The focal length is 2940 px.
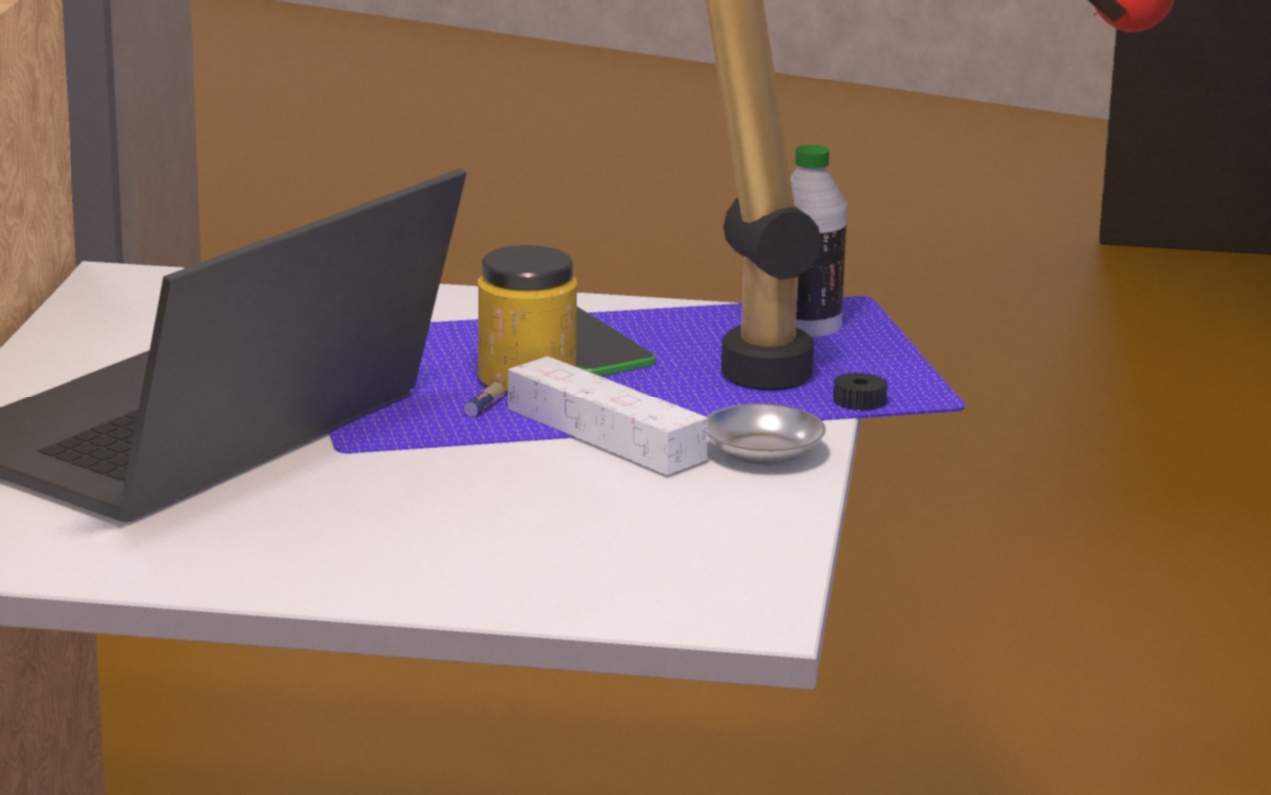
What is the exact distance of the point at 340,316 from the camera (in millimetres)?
2322

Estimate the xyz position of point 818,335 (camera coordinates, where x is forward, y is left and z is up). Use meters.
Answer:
(2.627, -0.164, 0.056)

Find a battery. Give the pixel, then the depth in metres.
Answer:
[484, 399], 2.438 metres

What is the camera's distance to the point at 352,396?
239.7 centimetres

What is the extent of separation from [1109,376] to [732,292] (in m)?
0.660

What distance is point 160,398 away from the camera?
2.177 metres

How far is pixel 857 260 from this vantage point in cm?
492.5

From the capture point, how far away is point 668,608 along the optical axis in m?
2.109

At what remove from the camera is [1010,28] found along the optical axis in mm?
5767

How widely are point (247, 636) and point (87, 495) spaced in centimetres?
22.3

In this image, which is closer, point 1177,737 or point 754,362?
point 754,362

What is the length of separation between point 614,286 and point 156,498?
257.8cm

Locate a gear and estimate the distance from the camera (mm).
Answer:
(860, 392), 2456 mm

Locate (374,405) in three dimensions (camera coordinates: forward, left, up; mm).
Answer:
(2436, 216, -7)

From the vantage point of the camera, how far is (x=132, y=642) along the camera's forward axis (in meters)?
3.556

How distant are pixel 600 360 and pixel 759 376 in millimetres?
143

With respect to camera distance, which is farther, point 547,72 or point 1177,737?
point 547,72

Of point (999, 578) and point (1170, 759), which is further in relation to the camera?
point (999, 578)

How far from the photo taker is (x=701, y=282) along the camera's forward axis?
480.9 cm
